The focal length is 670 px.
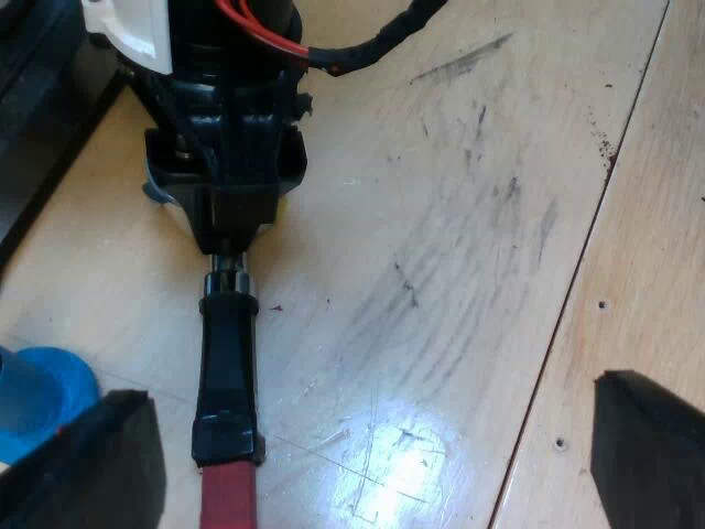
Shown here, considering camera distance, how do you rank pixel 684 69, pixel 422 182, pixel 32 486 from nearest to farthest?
pixel 32 486 < pixel 422 182 < pixel 684 69

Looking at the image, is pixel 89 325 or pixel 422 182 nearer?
pixel 89 325

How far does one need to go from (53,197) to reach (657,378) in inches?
11.77

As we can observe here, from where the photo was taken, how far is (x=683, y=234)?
1.109ft

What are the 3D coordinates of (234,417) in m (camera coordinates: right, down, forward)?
(-0.052, 0.055, 0.273)

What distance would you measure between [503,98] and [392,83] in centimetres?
6.1

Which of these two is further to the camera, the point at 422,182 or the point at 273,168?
the point at 422,182

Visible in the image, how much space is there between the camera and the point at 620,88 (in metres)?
0.370

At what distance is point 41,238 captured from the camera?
1.050 ft

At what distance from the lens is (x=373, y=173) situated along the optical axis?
1.124 feet

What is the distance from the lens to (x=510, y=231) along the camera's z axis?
0.334 metres

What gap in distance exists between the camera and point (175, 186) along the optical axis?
0.254m

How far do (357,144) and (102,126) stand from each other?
5.13 inches

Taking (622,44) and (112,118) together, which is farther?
(622,44)

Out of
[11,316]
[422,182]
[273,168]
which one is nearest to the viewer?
[273,168]

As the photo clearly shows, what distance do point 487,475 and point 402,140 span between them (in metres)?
0.172

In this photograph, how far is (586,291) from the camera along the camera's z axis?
324mm

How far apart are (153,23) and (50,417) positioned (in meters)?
0.159

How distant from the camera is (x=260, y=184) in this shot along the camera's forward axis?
0.214 meters

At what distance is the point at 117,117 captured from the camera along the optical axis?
0.347 m

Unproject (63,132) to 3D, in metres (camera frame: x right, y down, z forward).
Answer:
(-0.136, -0.068, 0.308)

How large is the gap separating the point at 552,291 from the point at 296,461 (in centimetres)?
14.5

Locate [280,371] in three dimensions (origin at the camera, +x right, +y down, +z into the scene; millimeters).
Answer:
(-37, 41, 303)
